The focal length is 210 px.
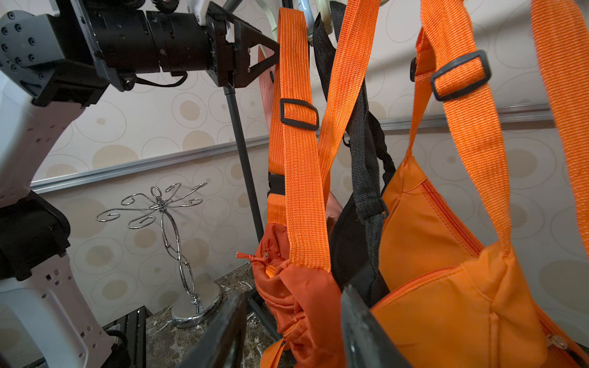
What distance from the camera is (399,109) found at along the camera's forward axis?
583 mm

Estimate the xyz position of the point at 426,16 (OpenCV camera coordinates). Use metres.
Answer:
(0.100, -0.117, 0.154)

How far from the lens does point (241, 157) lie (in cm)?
53.1

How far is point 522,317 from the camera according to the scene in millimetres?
148

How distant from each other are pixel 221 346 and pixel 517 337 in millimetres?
216

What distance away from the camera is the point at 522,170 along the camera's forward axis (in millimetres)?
423

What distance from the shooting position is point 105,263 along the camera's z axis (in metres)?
0.597

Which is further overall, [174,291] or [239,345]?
[174,291]

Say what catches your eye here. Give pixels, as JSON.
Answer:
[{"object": "black bag", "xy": [347, 248]}]

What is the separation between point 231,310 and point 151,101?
0.714m

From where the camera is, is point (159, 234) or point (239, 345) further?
point (159, 234)

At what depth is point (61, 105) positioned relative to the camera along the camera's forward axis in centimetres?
22.8

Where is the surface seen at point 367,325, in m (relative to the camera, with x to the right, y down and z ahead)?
(0.026, 0.047, 0.072)

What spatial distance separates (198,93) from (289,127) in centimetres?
59.8

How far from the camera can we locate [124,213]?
1.981 ft

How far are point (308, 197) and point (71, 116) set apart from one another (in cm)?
30.7

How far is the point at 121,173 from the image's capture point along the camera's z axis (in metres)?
0.570

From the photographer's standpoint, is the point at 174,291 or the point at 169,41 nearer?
the point at 169,41
